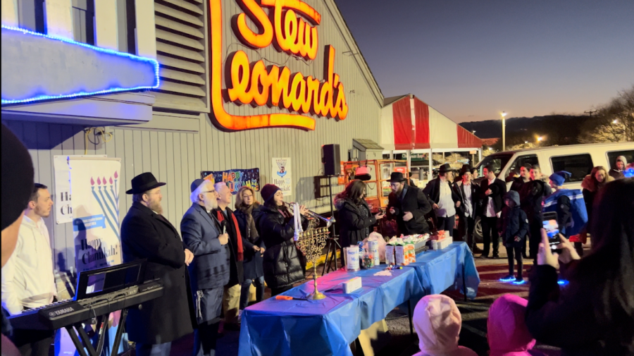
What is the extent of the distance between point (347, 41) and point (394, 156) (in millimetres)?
13118

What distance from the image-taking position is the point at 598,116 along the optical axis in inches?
1737

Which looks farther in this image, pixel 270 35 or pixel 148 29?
pixel 270 35

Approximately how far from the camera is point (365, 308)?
152 inches

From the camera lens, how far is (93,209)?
5328mm

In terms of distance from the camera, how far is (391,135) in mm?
20891

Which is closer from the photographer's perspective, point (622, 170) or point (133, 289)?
point (133, 289)

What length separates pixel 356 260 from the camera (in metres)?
4.81

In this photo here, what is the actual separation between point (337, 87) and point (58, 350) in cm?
992

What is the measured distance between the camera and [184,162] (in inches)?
288

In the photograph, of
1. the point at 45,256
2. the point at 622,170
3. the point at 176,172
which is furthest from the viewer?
the point at 622,170

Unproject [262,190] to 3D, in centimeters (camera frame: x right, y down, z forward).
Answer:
(-70, 16, 565)

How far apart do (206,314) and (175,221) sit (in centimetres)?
283

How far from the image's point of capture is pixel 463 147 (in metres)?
23.7

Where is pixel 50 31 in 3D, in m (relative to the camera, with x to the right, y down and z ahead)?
(-2.59, -1.43, 4.28)

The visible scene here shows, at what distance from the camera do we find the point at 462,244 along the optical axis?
6.38 m

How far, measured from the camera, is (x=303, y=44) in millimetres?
11266

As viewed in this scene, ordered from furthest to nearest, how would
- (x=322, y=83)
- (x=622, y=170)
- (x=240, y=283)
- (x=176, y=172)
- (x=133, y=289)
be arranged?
(x=322, y=83)
(x=622, y=170)
(x=176, y=172)
(x=240, y=283)
(x=133, y=289)

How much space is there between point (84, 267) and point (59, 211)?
0.72 metres

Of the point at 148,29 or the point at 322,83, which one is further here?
the point at 322,83

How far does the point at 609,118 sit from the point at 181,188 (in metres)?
45.4

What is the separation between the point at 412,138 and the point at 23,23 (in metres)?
18.9

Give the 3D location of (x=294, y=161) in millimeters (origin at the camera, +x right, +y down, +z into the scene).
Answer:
(-542, -413, 10734)
